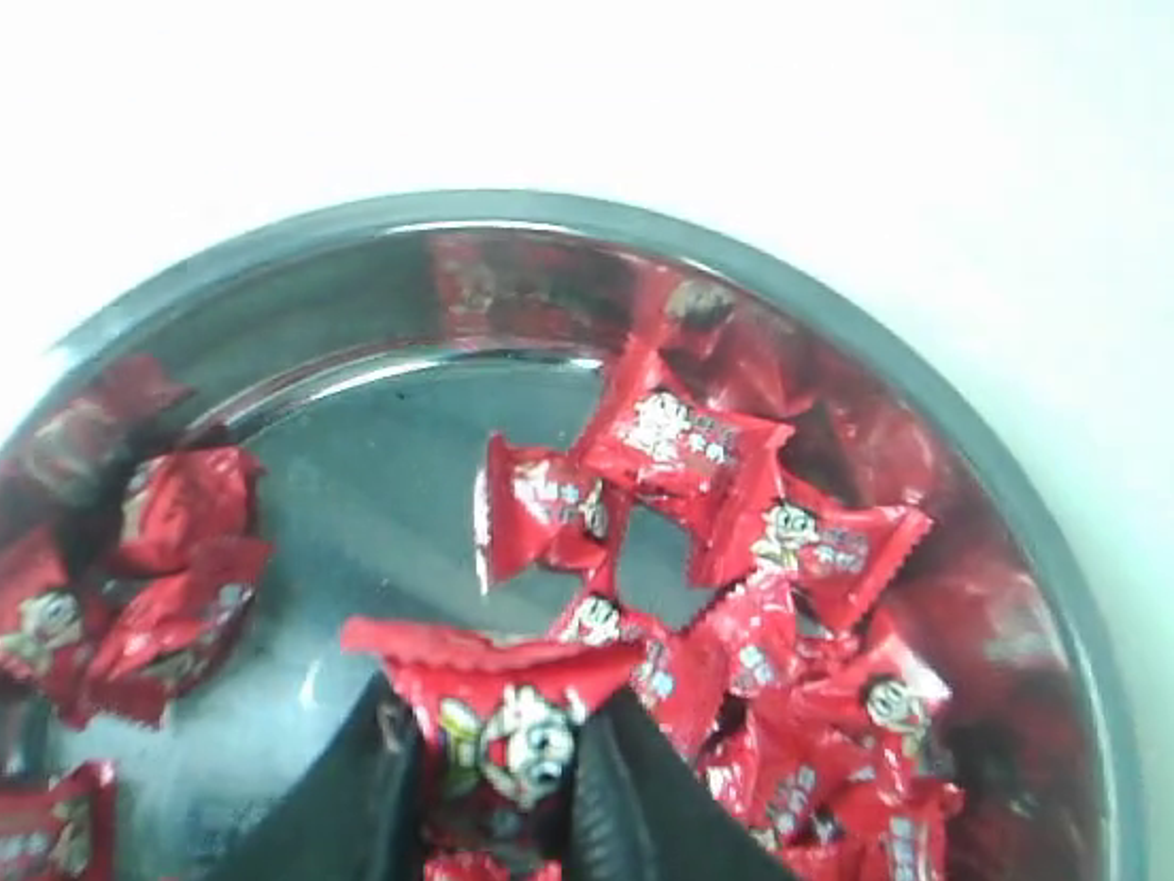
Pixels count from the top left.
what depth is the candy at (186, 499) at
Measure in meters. 0.203 meters
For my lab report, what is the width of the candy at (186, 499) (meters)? 0.024 meters
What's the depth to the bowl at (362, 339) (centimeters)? 22.1 centimeters
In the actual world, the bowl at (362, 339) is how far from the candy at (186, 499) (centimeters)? 4.9 centimeters
